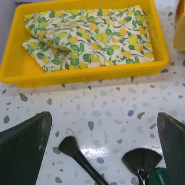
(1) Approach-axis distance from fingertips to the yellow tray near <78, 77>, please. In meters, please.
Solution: About 0.215 m
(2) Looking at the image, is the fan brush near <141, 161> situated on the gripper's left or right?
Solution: Right
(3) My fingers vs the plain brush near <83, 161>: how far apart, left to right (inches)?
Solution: Left 1.9 in
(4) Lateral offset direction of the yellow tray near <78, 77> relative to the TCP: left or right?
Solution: Left
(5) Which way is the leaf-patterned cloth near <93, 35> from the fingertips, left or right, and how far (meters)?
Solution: Left 0.041 m
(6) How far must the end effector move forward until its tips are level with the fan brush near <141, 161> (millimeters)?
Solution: About 41 mm
